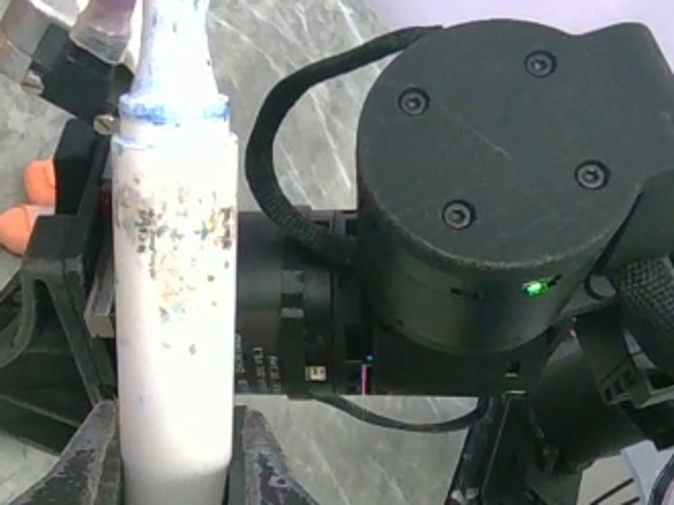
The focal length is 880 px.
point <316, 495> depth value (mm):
413
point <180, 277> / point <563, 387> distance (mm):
454
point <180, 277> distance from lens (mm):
99
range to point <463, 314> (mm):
193
